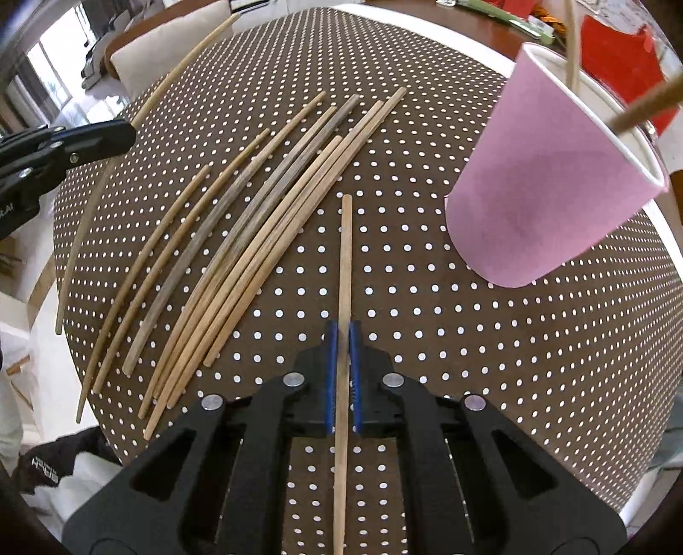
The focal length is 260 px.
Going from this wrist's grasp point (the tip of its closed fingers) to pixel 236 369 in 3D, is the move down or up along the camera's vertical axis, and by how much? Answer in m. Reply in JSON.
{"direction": "down", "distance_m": 0.021}

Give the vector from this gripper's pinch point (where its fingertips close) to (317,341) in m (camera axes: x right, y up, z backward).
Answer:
(-0.014, -0.004, -0.003)

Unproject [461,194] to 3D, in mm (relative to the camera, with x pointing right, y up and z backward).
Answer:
(65, 38, -130)

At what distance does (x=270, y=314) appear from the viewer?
137 mm

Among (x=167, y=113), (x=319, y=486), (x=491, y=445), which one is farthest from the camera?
(x=167, y=113)

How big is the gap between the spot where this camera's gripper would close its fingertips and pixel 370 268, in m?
0.040

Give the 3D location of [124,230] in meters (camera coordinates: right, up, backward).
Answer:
(-0.177, 0.027, -0.158)

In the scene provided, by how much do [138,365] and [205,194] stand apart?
12.6 cm

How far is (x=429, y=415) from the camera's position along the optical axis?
0.060m

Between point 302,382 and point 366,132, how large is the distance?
6.72 inches

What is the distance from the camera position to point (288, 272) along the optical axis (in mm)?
145

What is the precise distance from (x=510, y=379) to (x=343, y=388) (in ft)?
0.317

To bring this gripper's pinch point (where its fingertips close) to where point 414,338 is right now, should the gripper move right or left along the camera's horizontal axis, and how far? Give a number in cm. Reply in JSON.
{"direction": "right", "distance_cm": 3.6}

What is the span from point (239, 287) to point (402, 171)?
12.7 centimetres

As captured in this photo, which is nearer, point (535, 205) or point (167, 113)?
point (535, 205)

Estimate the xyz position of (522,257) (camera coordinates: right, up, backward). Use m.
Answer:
(0.091, 0.003, -0.112)

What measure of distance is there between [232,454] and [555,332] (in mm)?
184

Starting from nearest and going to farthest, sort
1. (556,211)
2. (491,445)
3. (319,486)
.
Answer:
(491,445) → (556,211) → (319,486)

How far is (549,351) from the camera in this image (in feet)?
0.399

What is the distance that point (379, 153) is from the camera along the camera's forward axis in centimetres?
17.3

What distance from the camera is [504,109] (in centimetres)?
7.7

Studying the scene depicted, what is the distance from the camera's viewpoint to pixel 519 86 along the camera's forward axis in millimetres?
62

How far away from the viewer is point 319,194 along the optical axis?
0.521 ft

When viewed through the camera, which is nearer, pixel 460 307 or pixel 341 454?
pixel 341 454

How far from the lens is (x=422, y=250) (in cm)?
14.7

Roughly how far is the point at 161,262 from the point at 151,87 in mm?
305

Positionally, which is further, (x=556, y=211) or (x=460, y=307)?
(x=460, y=307)
